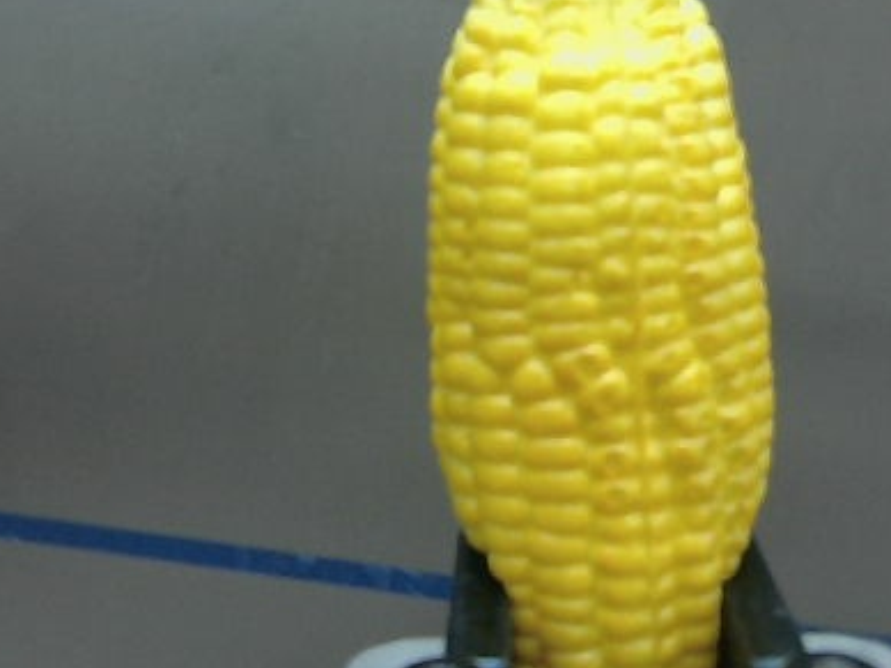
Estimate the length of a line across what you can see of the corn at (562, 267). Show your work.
Actual size ≈ 4.2 cm
Endpoints: (431, 273), (761, 260)
Size in pixels = √((761 - 431)² + (273 - 260)²) = 330 px
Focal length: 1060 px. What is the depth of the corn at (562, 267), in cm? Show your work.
Distance = focal length × actual size / size in pixels = 1060 × 4.2 / 330 = 13.5 cm
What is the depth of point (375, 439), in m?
0.363
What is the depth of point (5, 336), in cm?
35.2
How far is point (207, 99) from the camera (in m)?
0.343
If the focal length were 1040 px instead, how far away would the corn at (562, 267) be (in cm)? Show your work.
Distance = focal length × actual size / size in pixels = 1040 × 4.2 / 330 = 13.2 cm
